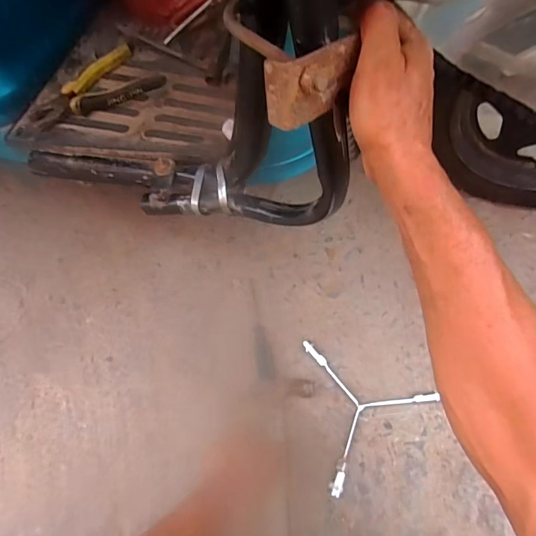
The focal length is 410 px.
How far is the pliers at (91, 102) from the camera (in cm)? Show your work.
Opposite edges: (35, 127), (158, 74)
True size across the view ≈ 18.9 cm
Size in pixels = √((158 − 35)² + (127 − 74)²) = 134 px
Distance from the camera = focal length × true size ÷ size in pixels = 410 × 18.9 ÷ 134 = 57.8 cm
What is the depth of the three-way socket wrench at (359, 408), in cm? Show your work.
Opposite edges: (304, 341), (337, 497)
True size across the view ≈ 25.0 cm
Size in pixels = √((337 − 304)² + (497 − 341)²) = 159 px
Distance from the camera = focal length × true size ÷ size in pixels = 410 × 25.0 ÷ 159 = 64.5 cm
